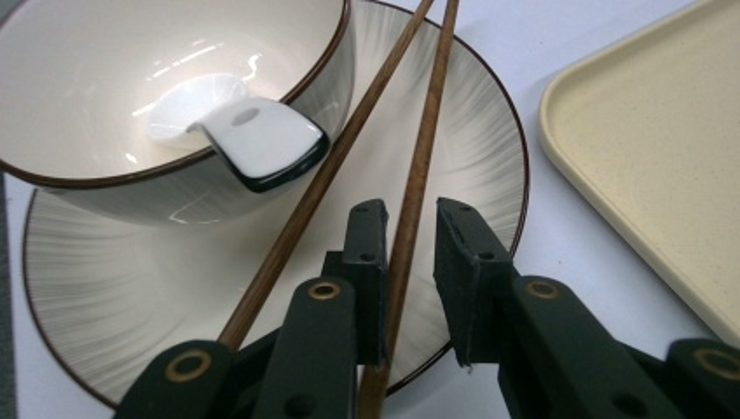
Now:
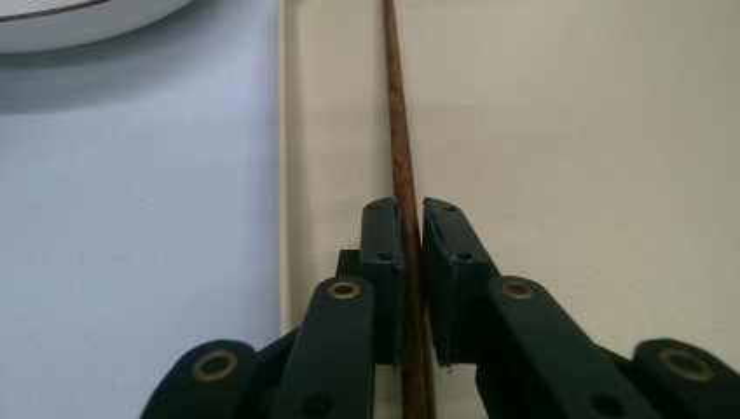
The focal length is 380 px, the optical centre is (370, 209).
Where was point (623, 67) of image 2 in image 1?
out of view
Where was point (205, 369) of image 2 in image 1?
on the gripper
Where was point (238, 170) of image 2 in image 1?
hidden
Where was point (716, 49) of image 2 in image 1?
out of view
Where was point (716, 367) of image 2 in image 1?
on the gripper
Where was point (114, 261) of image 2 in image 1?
out of view
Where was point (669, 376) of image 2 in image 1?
on the gripper
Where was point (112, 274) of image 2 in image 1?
out of view
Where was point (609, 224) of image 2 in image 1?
out of view
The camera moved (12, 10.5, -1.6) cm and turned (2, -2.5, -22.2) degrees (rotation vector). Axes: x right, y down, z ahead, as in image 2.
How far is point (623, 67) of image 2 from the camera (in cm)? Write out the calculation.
Match in image 1: out of view, so can't triangulate
Estimated depth: about 16.3 cm
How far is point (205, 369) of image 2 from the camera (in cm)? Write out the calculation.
Match in image 1: it moves with the camera, so can't triangulate
Estimated depth: about 5.4 cm
